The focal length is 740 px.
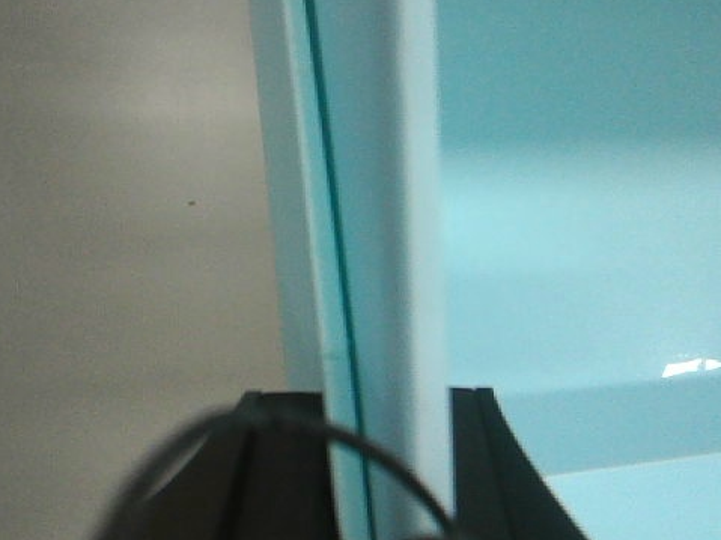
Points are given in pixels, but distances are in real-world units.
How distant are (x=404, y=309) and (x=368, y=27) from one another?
0.101ft

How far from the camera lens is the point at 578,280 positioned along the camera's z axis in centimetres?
21.4

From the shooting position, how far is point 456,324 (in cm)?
22.4

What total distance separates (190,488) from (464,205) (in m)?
0.150

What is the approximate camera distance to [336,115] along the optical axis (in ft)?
0.319

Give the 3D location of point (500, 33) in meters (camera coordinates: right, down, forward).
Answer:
(0.040, -0.067, 0.207)

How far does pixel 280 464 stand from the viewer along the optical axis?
0.090 m

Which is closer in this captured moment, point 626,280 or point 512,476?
point 512,476

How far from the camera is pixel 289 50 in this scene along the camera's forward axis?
0.369ft

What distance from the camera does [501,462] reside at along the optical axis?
8.9 centimetres

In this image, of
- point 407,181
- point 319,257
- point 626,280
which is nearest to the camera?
point 407,181

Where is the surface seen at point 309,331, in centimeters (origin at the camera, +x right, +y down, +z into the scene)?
(-0.8, 1.0, 11.7)

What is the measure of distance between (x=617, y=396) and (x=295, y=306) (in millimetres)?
104

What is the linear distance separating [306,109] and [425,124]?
3.6cm

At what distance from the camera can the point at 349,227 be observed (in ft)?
0.312

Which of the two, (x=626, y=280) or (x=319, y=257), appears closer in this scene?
(x=319, y=257)

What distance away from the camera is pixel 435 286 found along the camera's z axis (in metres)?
0.078

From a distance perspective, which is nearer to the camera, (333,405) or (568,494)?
(333,405)

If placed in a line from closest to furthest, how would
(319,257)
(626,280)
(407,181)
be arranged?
(407,181) → (319,257) → (626,280)

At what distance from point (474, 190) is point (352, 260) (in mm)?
130

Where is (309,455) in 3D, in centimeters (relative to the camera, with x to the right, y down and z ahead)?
(-0.6, 2.2, 9.2)

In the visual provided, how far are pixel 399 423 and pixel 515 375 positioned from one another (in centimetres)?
14.8

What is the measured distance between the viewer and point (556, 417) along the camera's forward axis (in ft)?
0.719
